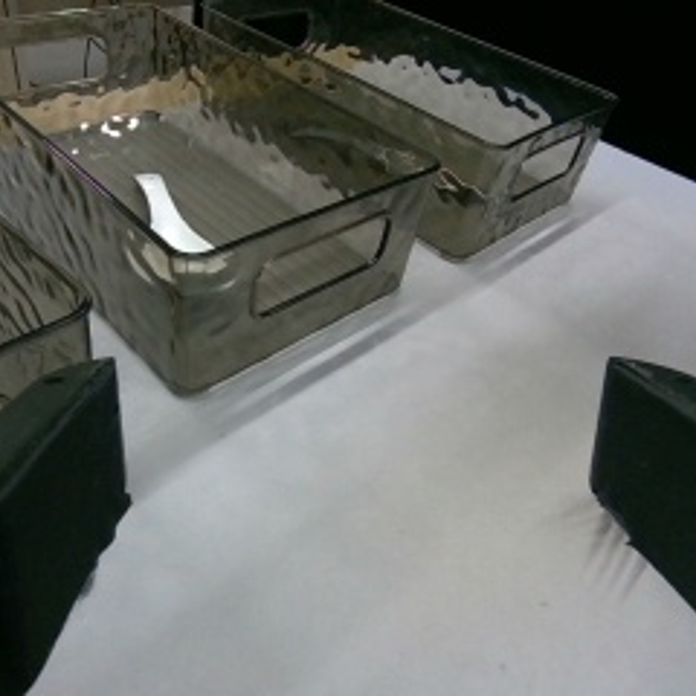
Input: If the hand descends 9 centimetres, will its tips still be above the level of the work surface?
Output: Yes.
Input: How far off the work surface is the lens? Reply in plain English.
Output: The camera is at 20.9 centimetres.
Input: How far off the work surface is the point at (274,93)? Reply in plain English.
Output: Its height is 6.4 centimetres.
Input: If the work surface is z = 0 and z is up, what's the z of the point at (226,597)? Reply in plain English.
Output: It's 0.0 centimetres up.
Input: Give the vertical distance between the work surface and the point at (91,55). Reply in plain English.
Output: It's 4.8 centimetres up.
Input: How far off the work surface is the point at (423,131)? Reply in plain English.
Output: Its height is 6.6 centimetres.
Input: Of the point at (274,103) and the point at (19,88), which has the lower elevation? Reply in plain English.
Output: It's the point at (19,88).
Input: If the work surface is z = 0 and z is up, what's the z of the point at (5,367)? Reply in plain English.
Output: Its height is 7.0 centimetres.
